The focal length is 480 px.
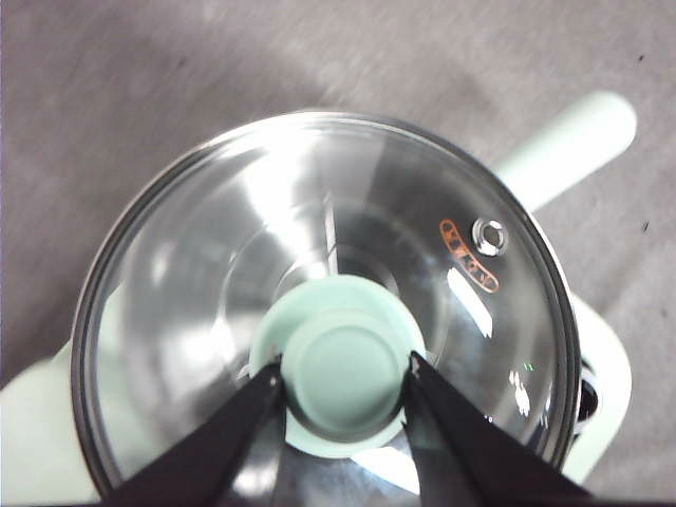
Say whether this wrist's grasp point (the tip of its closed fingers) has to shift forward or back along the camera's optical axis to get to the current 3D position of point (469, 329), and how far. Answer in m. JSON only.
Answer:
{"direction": "forward", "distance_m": 0.053}

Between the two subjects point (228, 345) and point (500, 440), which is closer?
point (500, 440)

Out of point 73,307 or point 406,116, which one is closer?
point 73,307

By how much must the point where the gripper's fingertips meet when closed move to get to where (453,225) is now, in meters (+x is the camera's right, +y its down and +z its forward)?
(0.038, -0.040, 0.048)

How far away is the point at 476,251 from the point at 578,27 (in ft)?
0.895

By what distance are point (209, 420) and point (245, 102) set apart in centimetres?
27.1

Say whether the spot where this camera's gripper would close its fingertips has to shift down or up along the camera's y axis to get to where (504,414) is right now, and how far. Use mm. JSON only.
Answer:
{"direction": "down", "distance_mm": 25}

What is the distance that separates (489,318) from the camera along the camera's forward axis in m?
0.171

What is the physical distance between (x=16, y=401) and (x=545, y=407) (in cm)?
21.8

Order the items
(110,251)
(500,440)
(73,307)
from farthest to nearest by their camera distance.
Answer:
(73,307) → (110,251) → (500,440)

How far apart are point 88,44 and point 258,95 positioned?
115 mm

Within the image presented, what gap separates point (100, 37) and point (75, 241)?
0.446ft

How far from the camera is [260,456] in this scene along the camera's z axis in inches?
3.69

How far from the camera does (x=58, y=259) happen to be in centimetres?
30.2

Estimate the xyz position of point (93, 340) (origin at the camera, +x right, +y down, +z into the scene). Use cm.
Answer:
(-7.7, 2.6, 14.7)

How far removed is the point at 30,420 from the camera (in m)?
0.211

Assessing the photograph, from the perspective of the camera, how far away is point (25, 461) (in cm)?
21.0

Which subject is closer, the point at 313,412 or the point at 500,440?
the point at 500,440

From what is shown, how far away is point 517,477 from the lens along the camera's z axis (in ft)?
0.231

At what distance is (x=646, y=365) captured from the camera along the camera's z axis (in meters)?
0.330

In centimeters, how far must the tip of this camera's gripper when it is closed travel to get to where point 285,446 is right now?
6.2

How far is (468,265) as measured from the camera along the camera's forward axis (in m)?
0.171

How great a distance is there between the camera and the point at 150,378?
16.1cm

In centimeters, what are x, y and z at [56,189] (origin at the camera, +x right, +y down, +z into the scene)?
(-18.4, -4.1, 30.6)

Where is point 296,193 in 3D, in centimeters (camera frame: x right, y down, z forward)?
(-1.8, -2.2, 17.8)

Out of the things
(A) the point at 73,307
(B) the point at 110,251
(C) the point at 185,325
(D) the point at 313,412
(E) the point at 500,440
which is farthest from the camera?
(A) the point at 73,307

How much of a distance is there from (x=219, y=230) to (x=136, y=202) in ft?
0.100
